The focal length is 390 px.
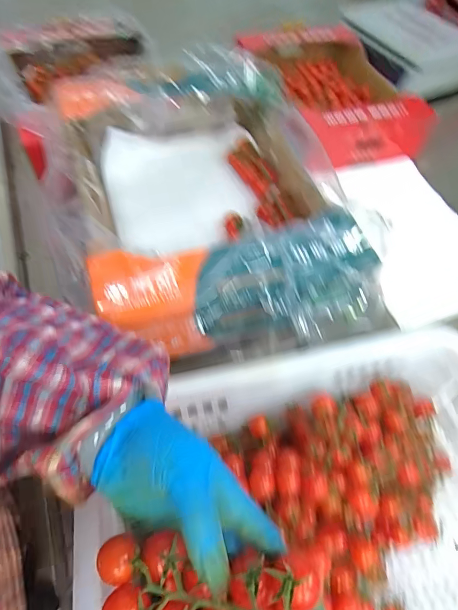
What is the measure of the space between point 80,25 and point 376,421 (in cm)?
94.6

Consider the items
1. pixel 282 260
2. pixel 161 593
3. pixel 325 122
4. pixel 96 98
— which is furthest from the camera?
pixel 325 122

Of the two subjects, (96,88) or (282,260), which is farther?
(96,88)

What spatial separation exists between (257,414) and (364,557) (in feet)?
0.554

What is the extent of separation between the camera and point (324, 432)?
15.70 inches

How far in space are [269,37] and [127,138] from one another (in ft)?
1.746

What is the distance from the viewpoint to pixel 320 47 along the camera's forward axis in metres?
0.940

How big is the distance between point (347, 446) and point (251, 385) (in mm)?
117

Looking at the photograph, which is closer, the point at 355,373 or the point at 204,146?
the point at 355,373

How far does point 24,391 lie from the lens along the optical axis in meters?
0.232

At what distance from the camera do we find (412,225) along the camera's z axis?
2.463 feet

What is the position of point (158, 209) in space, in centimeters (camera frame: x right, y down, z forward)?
(-10.4, -14.0, 57.3)

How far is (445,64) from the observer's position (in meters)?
0.894

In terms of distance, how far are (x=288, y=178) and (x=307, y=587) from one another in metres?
0.481

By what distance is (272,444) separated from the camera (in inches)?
16.74

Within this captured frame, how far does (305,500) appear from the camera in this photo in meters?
0.366

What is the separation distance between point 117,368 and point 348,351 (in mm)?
267

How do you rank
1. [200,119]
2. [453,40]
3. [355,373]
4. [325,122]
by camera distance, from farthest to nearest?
[453,40], [325,122], [200,119], [355,373]

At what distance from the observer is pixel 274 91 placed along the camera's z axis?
555 millimetres

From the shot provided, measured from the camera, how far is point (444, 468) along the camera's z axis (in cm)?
44.7

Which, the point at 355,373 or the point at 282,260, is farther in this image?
the point at 355,373

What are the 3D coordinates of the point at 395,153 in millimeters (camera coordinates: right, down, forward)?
(345, -315, 809)

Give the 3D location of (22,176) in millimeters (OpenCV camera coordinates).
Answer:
(-402, -251, 760)
